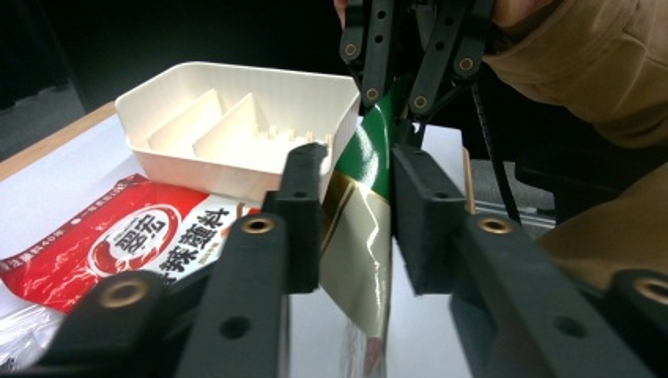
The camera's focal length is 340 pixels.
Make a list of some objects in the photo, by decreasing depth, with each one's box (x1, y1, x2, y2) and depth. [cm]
- white plastic tray: [115, 63, 359, 202], 38.0 cm
- red plastic food packet: [0, 175, 258, 312], 31.1 cm
- clear plastic bag: [0, 306, 65, 372], 23.5 cm

